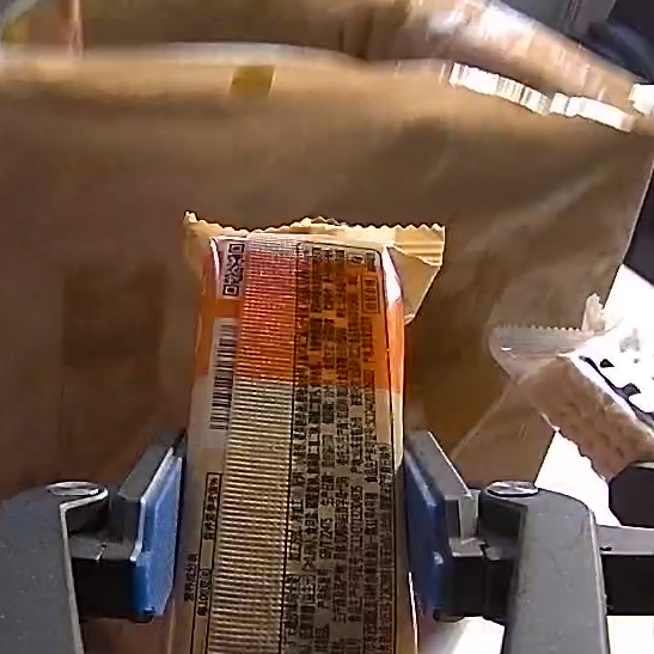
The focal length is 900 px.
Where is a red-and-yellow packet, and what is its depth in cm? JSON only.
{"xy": [292, 580], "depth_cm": 12.7}
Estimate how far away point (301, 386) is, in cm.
14.3
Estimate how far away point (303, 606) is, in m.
0.125
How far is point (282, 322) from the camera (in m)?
0.149
